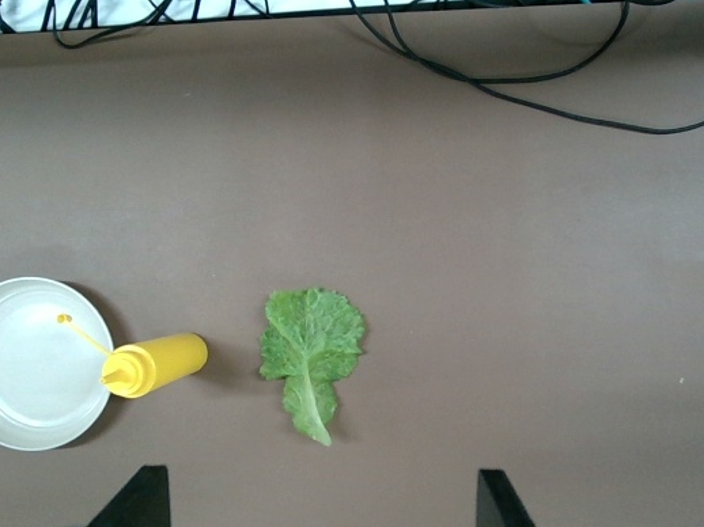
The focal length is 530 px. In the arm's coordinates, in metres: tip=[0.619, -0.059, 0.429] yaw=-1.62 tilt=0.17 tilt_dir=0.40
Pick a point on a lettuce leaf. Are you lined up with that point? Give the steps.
Lettuce leaf: pixel (313, 356)
Going straight down, the gripper lands at: (378, 357)
Offset right in the image: about -0.070 m
Offset up in the image: about 0.004 m
Image right, in the arm's axes = (cos(yaw), sin(yaw)) = (cos(-1.62), sin(-1.62)) = (-0.049, -0.999)
Image up, in the arm's axes = (-sin(yaw), cos(yaw)) = (0.999, -0.049)
Move = offset right * image right + offset up * image up = -0.070 * (-0.049, -0.999) + 0.004 * (0.999, -0.049) = (0.007, 0.070) m
New position = tip + move = (0.619, -0.059) + (0.007, 0.070) = (0.626, 0.011) m
Length of the move = sqrt(0.007^2 + 0.070^2) = 0.070 m
Lined up (within 0.02 m)? 0.070 >= 0.02, so no
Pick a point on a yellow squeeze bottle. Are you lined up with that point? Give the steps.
Yellow squeeze bottle: pixel (155, 364)
Going straight down, the gripper lands at: (378, 357)
Offset right in the image: about -0.196 m
Offset up in the image: about 0.006 m
Image right, in the arm's axes = (cos(yaw), sin(yaw)) = (cos(-1.62), sin(-1.62)) = (-0.049, -0.999)
Image up, in the arm's axes = (-sin(yaw), cos(yaw)) = (0.999, -0.049)
Move = offset right * image right + offset up * image up = -0.196 * (-0.049, -0.999) + 0.006 * (0.999, -0.049) = (0.016, 0.196) m
New position = tip + move = (0.619, -0.059) + (0.016, 0.196) = (0.635, 0.137) m
Length of the move = sqrt(0.016^2 + 0.196^2) = 0.197 m
Lined up (within 0.02 m)? 0.197 >= 0.02, so no
